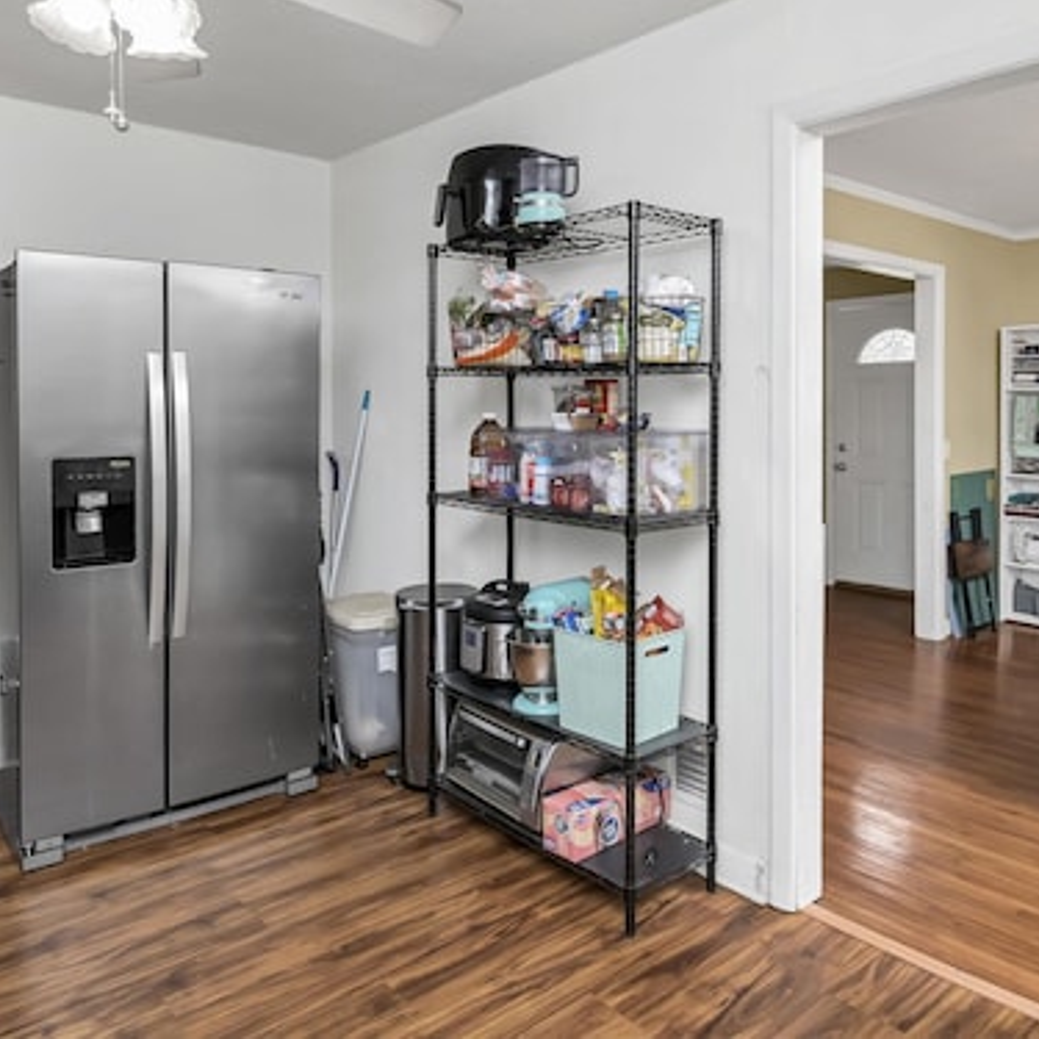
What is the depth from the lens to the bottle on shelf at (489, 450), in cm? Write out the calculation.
Opposite edges: (490, 414), (490, 496)
Actual size across the view: about 27.3 cm
Apparent size = 496 - 414 = 82 px
Focal length: about 940 px
Depth = focal length * actual size / apparent size = 940 * 27.3 / 82 = 313.0 cm
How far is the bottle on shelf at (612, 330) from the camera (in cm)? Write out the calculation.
Opposite edges: (611, 288), (613, 363)
Actual size across the view: about 20.9 cm
Apparent size = sqrt((613 - 611)^2 + (363 - 288)^2) = 75 px
Depth = focal length * actual size / apparent size = 940 * 20.9 / 75 = 261.9 cm
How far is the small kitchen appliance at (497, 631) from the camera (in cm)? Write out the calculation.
Opposite edges: (499, 579), (481, 680)
Actual size across the view: about 33.7 cm
Apparent size = sqrt((499 - 481)^2 + (680 - 579)^2) = 103 px
Depth = focal length * actual size / apparent size = 940 * 33.7 / 103 = 307.6 cm
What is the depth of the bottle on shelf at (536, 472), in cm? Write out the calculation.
Opposite edges: (537, 438), (534, 505)
Actual size across the view: about 20.7 cm
Apparent size = sqrt((537 - 534)^2 + (505 - 438)^2) = 67 px
Depth = focal length * actual size / apparent size = 940 * 20.7 / 67 = 290.4 cm
